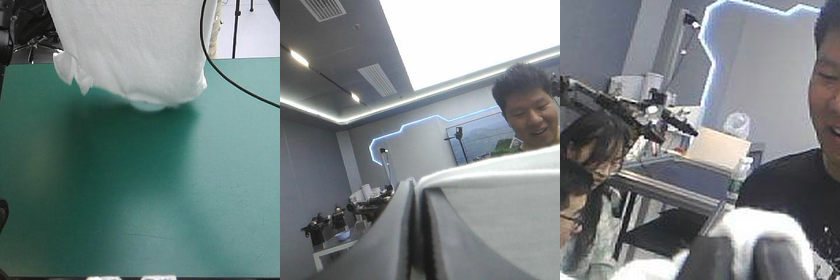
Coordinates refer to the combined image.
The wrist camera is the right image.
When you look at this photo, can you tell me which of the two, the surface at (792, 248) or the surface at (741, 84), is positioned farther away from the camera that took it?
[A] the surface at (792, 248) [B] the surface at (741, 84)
[B] the surface at (741, 84)
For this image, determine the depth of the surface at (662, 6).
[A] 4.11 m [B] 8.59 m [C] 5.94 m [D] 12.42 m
[C] 5.94 m
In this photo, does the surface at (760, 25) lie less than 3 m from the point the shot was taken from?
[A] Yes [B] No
[B] No
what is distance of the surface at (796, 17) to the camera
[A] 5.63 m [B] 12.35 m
[A] 5.63 m
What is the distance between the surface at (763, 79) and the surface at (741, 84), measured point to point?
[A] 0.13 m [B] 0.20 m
[B] 0.20 m
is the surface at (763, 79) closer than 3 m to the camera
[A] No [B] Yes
[A] No
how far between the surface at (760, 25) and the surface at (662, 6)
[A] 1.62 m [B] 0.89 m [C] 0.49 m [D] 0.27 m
[B] 0.89 m
